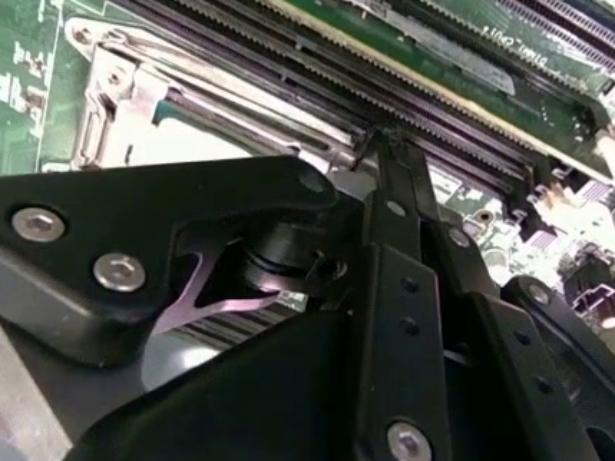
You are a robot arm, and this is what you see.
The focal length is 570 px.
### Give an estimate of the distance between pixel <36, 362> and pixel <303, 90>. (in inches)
About 3.9 inches.

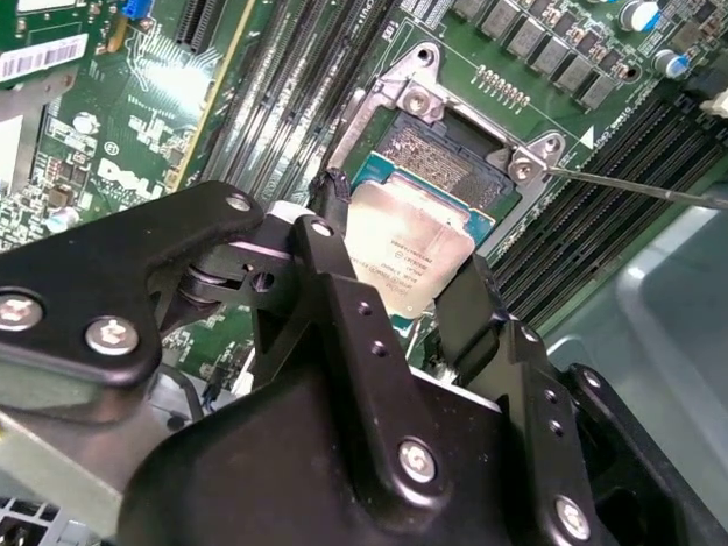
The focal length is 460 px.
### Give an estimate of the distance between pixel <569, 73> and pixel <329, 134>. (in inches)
About 3.3 inches.

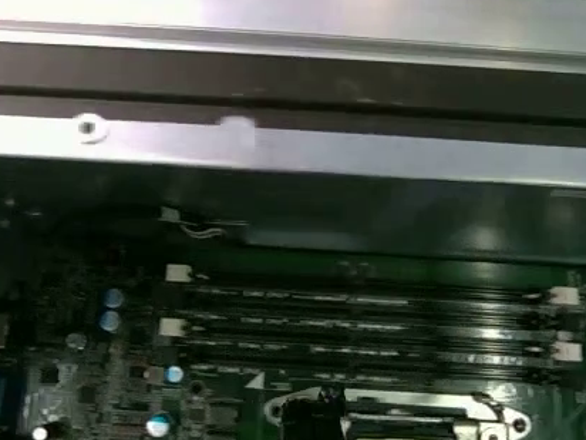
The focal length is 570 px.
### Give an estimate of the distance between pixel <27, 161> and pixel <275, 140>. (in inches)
About 1.6 inches.

